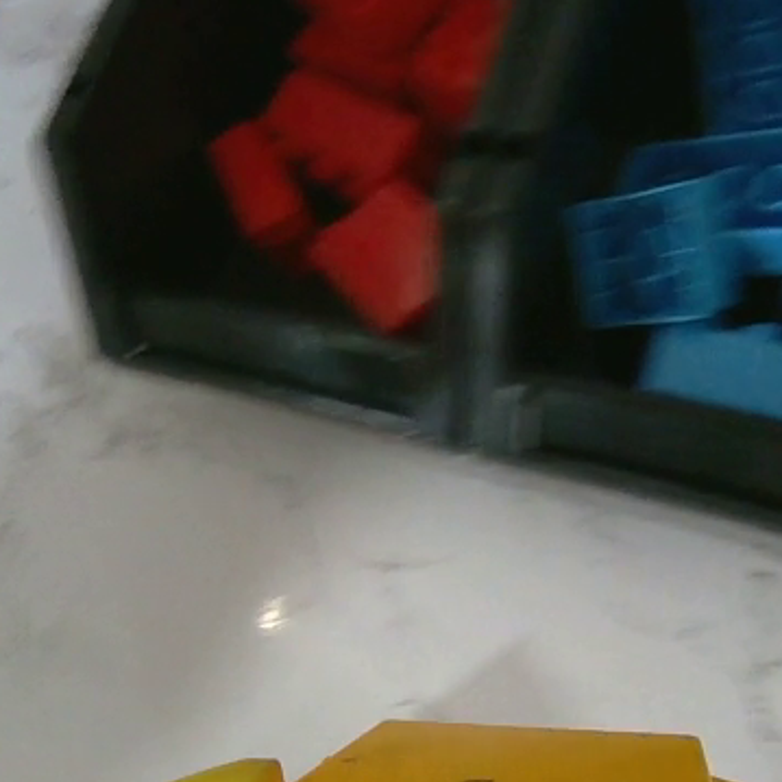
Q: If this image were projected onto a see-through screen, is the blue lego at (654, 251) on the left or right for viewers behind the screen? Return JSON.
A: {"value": "left"}
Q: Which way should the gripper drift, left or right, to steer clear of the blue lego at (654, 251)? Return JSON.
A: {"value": "left"}
